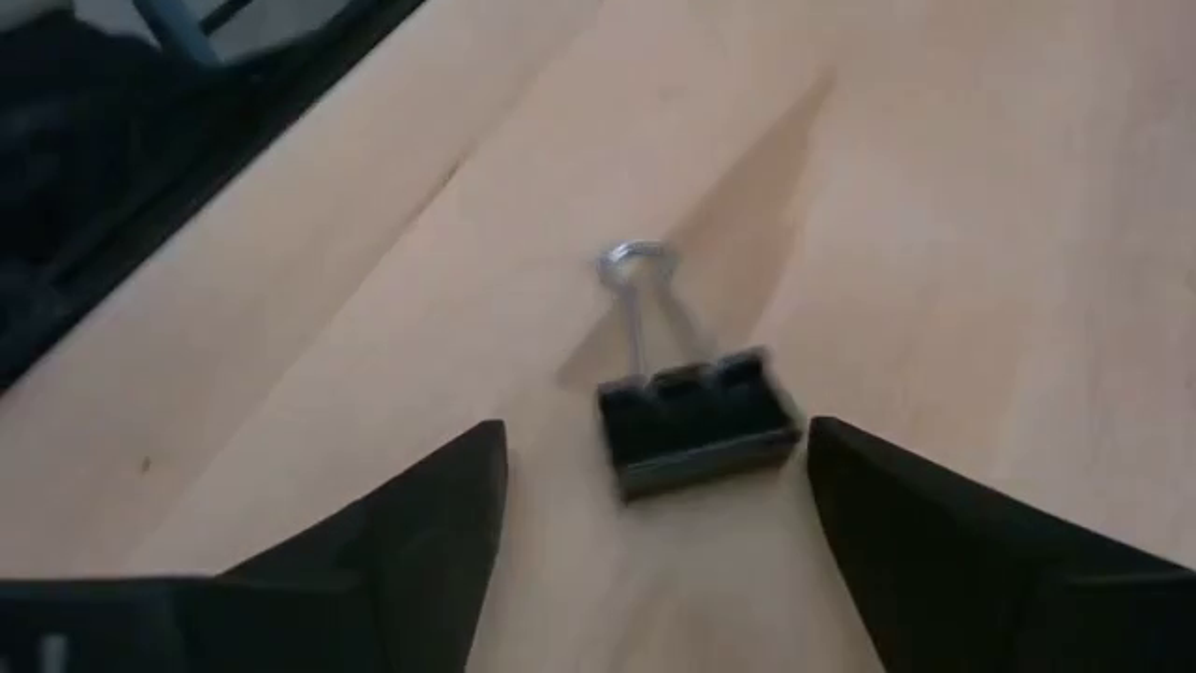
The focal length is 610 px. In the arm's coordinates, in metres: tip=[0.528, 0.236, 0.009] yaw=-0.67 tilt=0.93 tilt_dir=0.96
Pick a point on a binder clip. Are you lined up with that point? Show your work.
Binder clip: at (696, 425)
Where the gripper would land, going straight down: (667, 441)
Error right in the image ≈ 0.004 m
Error up in the image ≈ 0.000 m
Image right, in the arm's axes = (cos(yaw), sin(yaw)) = (cos(-0.67), sin(-0.67)) = (0.784, -0.621)
Image up, in the arm's axes = (-sin(yaw), cos(yaw)) = (0.621, 0.784)
Move = error right × image right + error up × image up = 0.004 × (0.784, -0.621) + 0.000 × (0.621, 0.784) = (0.003, -0.002) m
New position = tip + move = (0.528, 0.236) + (0.003, -0.002) = (0.531, 0.234) m
Length of the move = √(0.003² + (-0.002)²) = 0.004 m
Lined up (within 0.02 m)? 0.004 < 0.02, so yes
